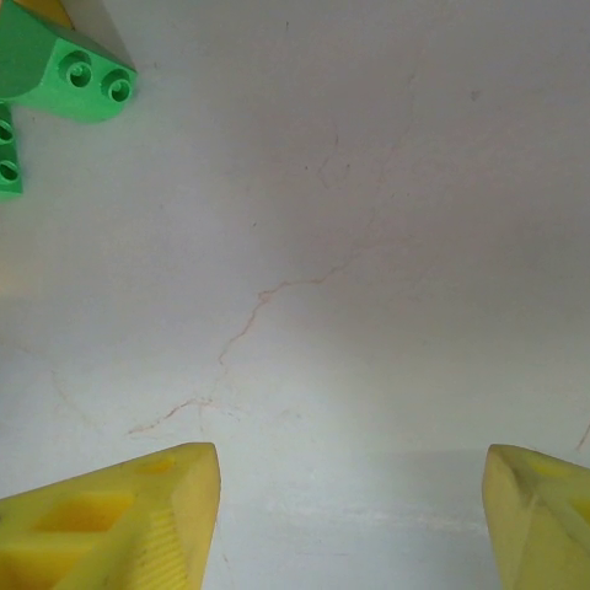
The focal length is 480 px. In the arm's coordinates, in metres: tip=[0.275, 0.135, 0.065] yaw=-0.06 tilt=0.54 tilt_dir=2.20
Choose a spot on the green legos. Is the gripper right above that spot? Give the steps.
Green legos: pixel (59, 68)
Going straight down, the gripper lands at: (415, 399)
Gap right in the image: about -0.106 m
Gap up in the image: about 0.101 m
Image right, in the arm's axes = (cos(yaw), sin(yaw)) = (cos(-0.06), sin(-0.06)) = (0.998, -0.060)
Image up, in the arm's axes = (-sin(yaw), cos(yaw)) = (0.060, 0.998)
Move = gap right * image right + gap up * image up = -0.106 * (0.998, -0.060) + 0.101 * (0.060, 0.998) = (-0.100, 0.107) m
Target = tip + move = (0.275, 0.135) + (-0.100, 0.107) = (0.175, 0.242) m
Length of the move = sqrt((-0.100)^2 + 0.107^2) = 0.146 m
Lined up (within 0.02 m)? 0.146 >= 0.02, so no
